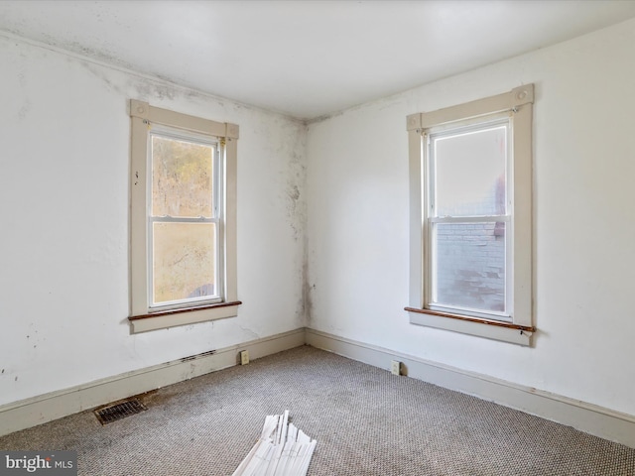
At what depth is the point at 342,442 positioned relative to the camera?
2.12 metres

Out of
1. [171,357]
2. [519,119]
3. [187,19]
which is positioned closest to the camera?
[187,19]

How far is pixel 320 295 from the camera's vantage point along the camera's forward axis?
392cm

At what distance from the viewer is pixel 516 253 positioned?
2518 mm

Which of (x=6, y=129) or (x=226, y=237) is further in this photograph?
(x=226, y=237)

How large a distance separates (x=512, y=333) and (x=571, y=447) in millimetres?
721

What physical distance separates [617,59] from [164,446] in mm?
3633

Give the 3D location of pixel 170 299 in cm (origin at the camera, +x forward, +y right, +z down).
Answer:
(303, -128, 54)

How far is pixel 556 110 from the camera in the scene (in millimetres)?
2357

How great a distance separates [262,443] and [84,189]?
7.02 ft

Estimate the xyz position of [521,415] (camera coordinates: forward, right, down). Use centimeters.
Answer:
(242, 142, 123)

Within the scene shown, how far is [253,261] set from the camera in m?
3.58

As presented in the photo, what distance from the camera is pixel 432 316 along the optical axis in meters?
2.96

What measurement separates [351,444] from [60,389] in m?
2.03

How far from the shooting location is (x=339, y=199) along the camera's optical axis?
3.71 m

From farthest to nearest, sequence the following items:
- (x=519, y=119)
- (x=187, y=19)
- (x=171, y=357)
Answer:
1. (x=171, y=357)
2. (x=519, y=119)
3. (x=187, y=19)

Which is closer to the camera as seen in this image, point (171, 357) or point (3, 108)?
point (3, 108)

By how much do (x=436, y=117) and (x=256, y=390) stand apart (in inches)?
107

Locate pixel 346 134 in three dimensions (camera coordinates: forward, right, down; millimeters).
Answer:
(3631, 306, -1083)

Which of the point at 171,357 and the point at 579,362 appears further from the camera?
the point at 171,357

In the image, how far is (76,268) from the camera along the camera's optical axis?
2.50 m

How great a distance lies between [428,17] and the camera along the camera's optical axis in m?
2.07

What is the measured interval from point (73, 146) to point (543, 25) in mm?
3213
